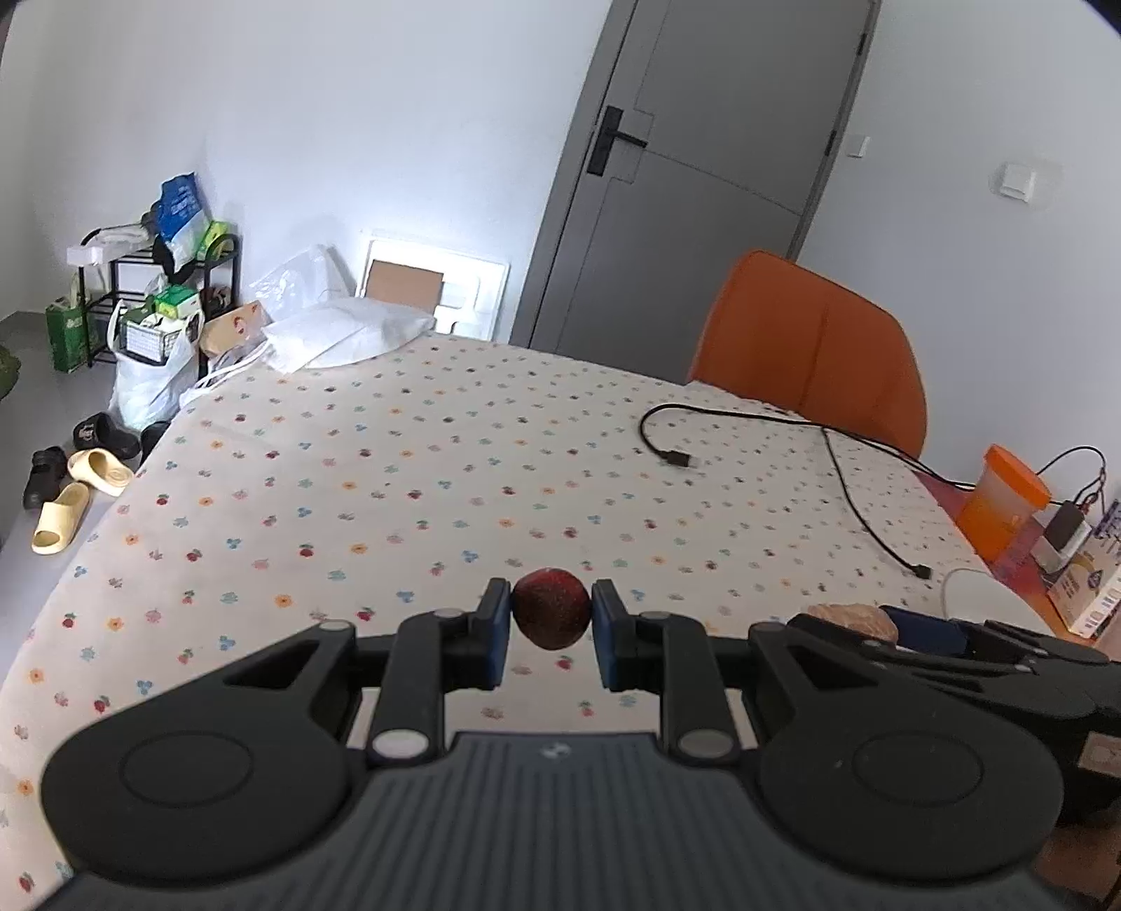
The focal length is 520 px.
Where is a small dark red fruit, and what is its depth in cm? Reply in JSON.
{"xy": [551, 599], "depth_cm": 13.9}
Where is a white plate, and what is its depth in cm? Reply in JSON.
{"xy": [974, 596], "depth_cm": 30.7}
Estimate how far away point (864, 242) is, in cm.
126.7
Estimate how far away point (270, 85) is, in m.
1.14
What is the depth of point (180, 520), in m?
0.21
